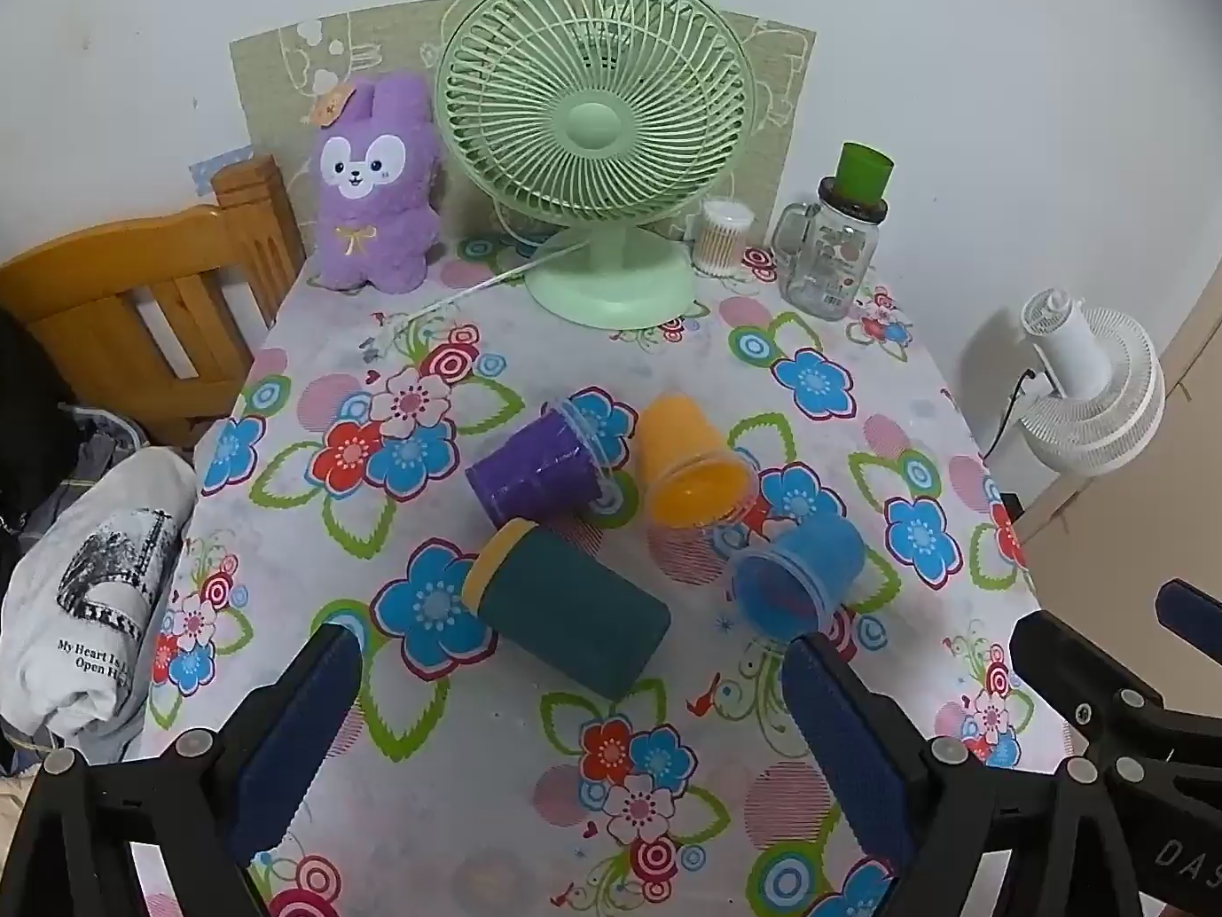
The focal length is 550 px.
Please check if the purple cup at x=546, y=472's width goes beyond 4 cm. Yes.
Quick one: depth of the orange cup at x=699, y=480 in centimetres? 33.8 cm.
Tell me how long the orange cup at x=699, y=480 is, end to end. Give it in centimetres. 9.2 cm.
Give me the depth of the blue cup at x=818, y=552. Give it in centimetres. 29.8 cm.
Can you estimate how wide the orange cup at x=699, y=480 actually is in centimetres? 6.2 cm.
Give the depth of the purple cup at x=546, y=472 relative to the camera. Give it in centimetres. 33.3 cm.
